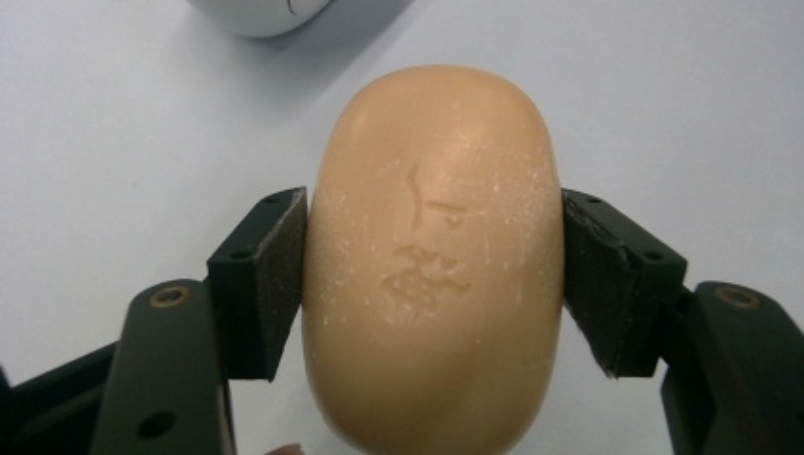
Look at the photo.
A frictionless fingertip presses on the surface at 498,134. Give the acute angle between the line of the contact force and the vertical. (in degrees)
22
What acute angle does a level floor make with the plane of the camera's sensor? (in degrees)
15
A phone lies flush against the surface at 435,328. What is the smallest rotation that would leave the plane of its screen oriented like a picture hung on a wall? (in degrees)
83
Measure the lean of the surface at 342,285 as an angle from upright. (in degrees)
62
